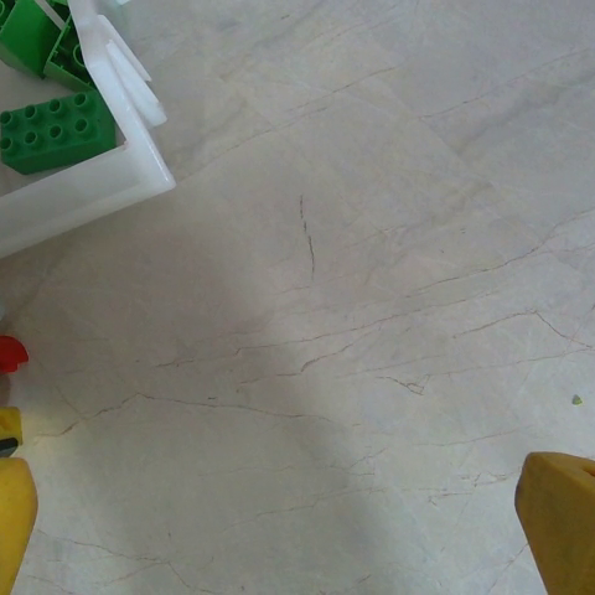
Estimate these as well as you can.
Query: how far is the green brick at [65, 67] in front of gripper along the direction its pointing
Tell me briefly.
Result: About 9.3in.
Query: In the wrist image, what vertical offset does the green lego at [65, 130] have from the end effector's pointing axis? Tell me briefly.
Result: Shift 1.5in up to line up.
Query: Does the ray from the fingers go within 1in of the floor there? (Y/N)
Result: N
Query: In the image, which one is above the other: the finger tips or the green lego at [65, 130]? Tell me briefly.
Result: In the image, the green lego at [65, 130] is above the finger tips.
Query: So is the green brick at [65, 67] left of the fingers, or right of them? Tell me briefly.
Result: Left, no doubt.
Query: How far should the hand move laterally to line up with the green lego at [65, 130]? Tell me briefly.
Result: Approximately 4.5in left.
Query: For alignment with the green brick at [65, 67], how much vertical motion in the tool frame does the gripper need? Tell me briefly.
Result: Target offset 2.7in up.
